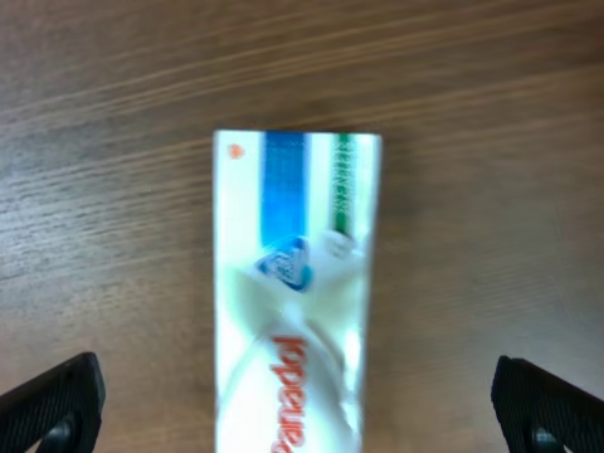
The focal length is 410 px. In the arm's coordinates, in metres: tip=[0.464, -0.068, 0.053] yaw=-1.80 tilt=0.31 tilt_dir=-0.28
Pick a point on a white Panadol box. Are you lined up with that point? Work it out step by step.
White Panadol box: pixel (296, 178)
Going straight down, the gripper lands at: (306, 318)
Gap right in the picture ~ -0.003 m
Gap up in the picture ~ 0.044 m
Picture right, in the arm's axes = (cos(yaw), sin(yaw)) = (cos(-1.80), sin(-1.80)) = (-0.227, -0.974)
Picture up, in the arm's axes = (-sin(yaw), cos(yaw)) = (0.974, -0.227)
Move = gap right * picture right + gap up * picture up = -0.003 * (-0.227, -0.974) + 0.044 * (0.974, -0.227) = (0.044, -0.007) m
Goal = tip + move = (0.464, -0.068) + (0.044, -0.007) = (0.508, -0.075) m
Distance to move = sqrt(0.044**2 + (-0.007)**2) = 0.045 m
Lined up (within 0.02 m)? 0.045 >= 0.02, so no
